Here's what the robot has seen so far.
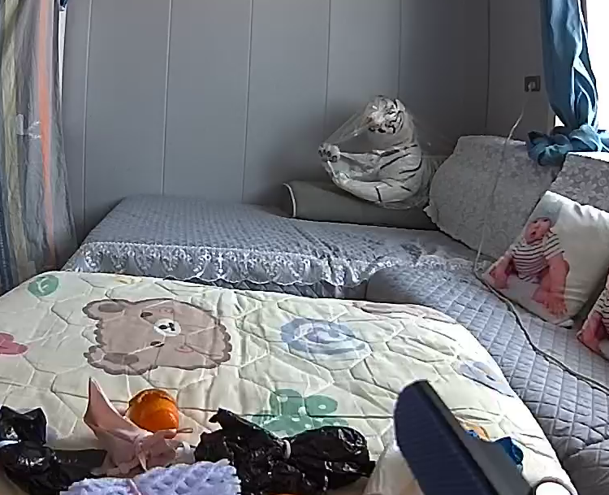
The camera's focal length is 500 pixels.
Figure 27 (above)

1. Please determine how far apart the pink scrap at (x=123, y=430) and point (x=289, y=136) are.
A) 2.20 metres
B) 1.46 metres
A)
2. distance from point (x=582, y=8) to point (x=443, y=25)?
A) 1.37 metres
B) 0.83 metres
B)
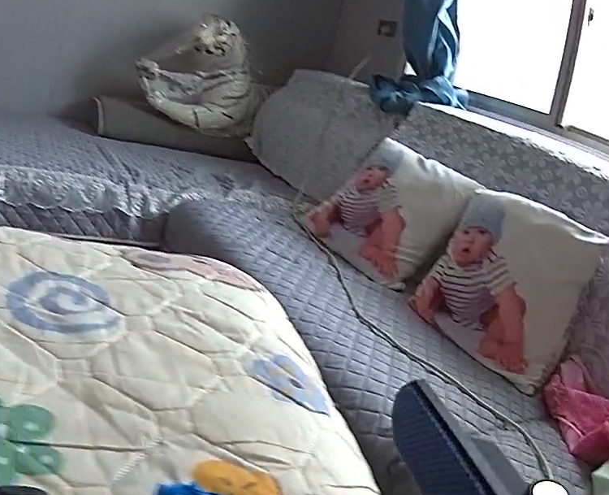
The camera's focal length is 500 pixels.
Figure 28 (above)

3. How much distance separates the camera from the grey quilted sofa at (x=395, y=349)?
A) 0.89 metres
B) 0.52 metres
A)
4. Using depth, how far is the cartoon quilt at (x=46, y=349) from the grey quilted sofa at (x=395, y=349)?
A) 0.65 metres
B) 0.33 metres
A)
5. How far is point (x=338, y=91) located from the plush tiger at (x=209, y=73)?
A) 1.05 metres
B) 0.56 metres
B)
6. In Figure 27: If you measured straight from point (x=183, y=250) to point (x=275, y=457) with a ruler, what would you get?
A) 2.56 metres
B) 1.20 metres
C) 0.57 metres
B)
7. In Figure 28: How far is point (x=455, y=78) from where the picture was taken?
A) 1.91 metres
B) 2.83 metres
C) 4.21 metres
A)
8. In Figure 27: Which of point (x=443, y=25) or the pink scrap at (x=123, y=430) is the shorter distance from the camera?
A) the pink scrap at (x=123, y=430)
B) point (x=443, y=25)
A)
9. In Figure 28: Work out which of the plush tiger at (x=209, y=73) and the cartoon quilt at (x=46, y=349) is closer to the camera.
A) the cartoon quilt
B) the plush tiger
A)
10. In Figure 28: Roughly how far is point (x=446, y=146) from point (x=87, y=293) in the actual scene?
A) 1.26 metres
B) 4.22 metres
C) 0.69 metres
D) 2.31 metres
A)
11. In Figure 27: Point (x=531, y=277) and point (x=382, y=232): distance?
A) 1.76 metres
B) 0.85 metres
B)
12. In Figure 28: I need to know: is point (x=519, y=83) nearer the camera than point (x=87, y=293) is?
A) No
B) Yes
A)
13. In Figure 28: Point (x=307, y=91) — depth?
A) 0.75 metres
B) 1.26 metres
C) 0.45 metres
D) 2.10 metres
D)
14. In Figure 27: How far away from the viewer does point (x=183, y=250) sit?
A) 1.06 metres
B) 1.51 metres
B)
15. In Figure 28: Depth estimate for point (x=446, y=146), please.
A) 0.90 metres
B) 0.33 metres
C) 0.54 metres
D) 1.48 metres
D)
